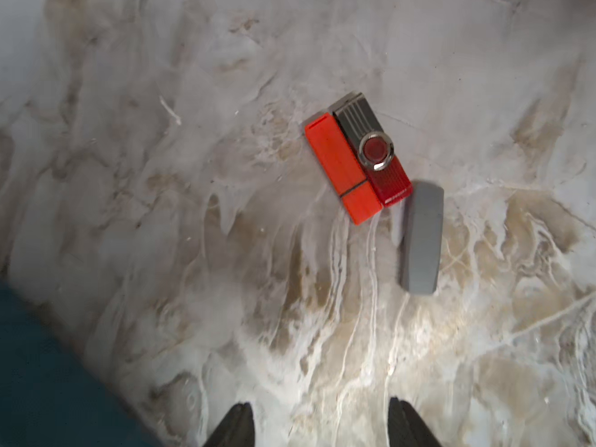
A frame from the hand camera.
What's the 3D distance the grey metal cover at pixel (373, 148) to pixel (221, 191)? A rough figure will do. ~0.08 m.
Tell me the distance from the viewpoint to the grey metal cover at pixel (373, 148). A rough figure will do. ~0.15 m.
Determine whether pixel (587, 428) is positioned at a distance of less than 0.4 m from the camera. Answer yes or no. Yes.
how far is pixel (587, 428) from pixel (518, 396) in real life
A rough figure will do. ~0.05 m.
Find the depth of pixel (221, 191). A rough figure will do. ~0.17 m.
Find the depth of pixel (415, 214). A rough figure will do. ~0.16 m.
How much distance separates the camera from pixel (264, 103)? A rough figure will do. ~0.17 m.
Estimate the distance from the camera to pixel (4, 341). A rough figure will do. ~0.15 m.
